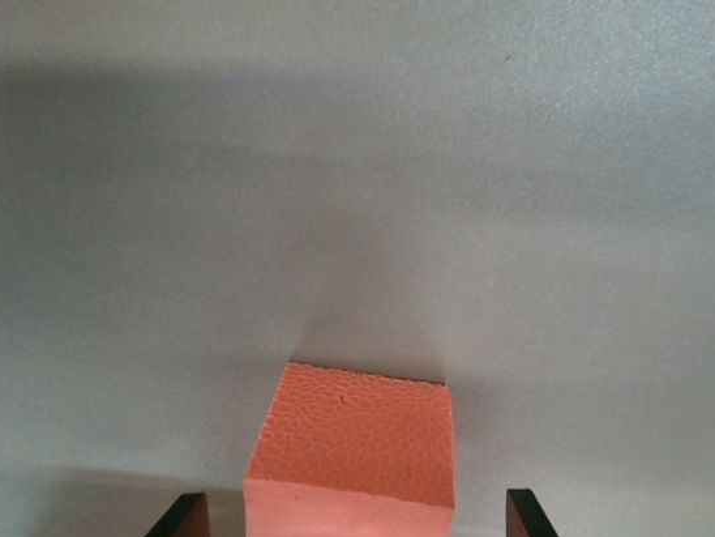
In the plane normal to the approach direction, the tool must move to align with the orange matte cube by 0.000 m to the left and 0.018 m up.
